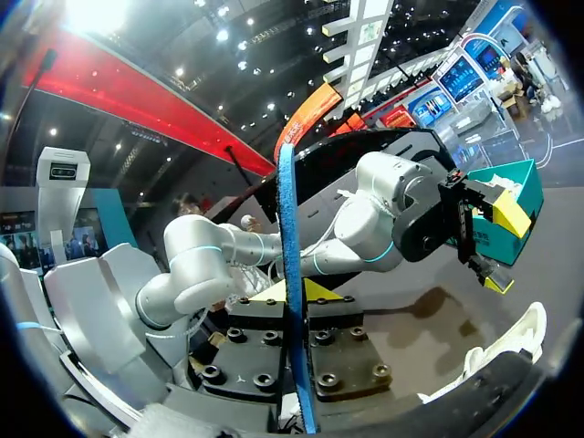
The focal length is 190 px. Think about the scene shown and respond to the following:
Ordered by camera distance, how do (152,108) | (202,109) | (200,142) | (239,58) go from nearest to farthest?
(152,108) → (239,58) → (202,109) → (200,142)

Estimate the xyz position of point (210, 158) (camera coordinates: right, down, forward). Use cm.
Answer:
(-303.0, -183.0, 621.3)

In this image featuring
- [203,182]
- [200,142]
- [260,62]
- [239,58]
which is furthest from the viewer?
[203,182]

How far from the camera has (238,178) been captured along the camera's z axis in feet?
20.486

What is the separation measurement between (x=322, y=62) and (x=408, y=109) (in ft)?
11.631

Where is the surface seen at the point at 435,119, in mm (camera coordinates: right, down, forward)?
(4963, -3200, 4996)

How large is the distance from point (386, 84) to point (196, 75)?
6.904 m

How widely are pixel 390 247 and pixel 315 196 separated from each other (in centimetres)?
223.1

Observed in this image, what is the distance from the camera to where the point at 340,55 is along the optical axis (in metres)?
4.925

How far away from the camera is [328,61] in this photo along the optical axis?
5061 millimetres

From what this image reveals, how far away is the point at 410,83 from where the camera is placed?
18.983 ft

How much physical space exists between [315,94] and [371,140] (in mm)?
4606

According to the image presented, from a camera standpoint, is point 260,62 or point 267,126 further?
point 267,126

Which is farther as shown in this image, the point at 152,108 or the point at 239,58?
the point at 239,58

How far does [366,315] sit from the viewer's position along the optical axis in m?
0.563

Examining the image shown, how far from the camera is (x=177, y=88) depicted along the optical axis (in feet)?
11.774

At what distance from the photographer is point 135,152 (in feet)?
13.193

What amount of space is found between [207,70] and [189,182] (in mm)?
3913

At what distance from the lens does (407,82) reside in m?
5.842

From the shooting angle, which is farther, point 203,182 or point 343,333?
point 203,182

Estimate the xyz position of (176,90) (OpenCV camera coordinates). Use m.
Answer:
(-3.067, -3.063, 3.565)

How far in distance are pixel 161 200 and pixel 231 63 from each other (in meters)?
5.232

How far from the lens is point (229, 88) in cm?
461.5
